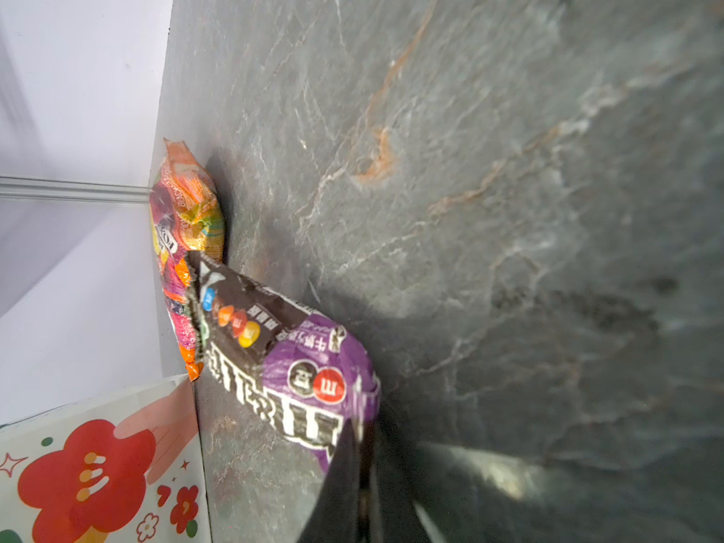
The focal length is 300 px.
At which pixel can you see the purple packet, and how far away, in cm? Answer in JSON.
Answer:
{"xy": [299, 362], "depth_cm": 9.6}

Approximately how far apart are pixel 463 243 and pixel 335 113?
67mm

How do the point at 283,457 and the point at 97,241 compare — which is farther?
the point at 97,241

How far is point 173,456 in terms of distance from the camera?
12.70 inches

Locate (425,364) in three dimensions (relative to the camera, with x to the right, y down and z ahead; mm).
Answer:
(17, 23, 83)

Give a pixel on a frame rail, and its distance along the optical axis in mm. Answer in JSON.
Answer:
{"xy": [50, 190], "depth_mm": 662}

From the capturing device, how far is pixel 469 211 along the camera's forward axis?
0.069 metres

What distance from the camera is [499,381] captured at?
0.067 m

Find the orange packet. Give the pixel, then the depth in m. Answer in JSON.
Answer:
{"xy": [184, 211], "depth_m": 0.202}

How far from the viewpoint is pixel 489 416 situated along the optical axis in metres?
0.070

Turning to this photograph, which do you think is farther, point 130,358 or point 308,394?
point 130,358

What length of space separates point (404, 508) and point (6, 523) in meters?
0.334

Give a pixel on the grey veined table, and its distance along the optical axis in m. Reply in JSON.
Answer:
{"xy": [535, 188], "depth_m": 0.058}

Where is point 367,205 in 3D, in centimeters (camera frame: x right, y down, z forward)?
(0.2, -2.0, 9.7)

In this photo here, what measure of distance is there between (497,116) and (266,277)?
137mm

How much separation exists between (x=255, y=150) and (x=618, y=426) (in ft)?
0.581

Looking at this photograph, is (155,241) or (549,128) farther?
(155,241)

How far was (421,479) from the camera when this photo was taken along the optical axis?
8.8cm

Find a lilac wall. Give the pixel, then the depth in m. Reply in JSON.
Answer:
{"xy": [64, 118], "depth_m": 0.503}

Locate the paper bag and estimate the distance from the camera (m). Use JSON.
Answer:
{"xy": [64, 469], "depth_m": 0.258}

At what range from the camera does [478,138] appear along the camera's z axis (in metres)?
0.066

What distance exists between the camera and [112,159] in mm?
626

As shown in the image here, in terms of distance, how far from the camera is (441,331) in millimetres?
78
